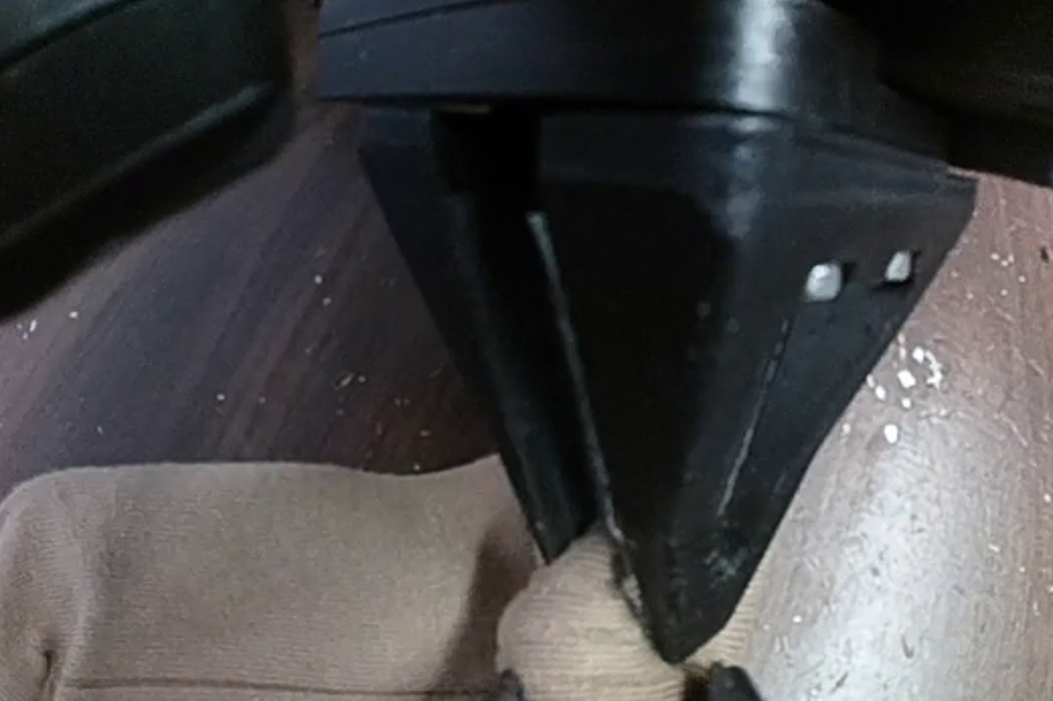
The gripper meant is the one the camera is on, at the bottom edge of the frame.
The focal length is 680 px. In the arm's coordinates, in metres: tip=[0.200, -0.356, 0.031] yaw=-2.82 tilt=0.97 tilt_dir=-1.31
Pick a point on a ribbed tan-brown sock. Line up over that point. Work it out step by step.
Ribbed tan-brown sock: at (203, 641)
Where the gripper would land: (613, 697)
Gap right in the picture ~ -0.077 m
Gap up in the picture ~ 0.003 m
Picture right, in the arm's axes = (cos(yaw), sin(yaw)) = (cos(-2.82), sin(-2.82)) = (-0.949, -0.316)
Picture up, in the arm's axes = (-sin(yaw), cos(yaw)) = (0.316, -0.949)
Move = gap right * picture right + gap up * picture up = -0.077 * (-0.949, -0.316) + 0.003 * (0.316, -0.949) = (0.074, 0.021) m
New position = tip + move = (0.200, -0.356) + (0.074, 0.021) = (0.274, -0.335) m
Distance to move = sqrt(0.074**2 + 0.021**2) = 0.077 m
Already lined up (within 0.02 m)? 0.077 >= 0.02, so no
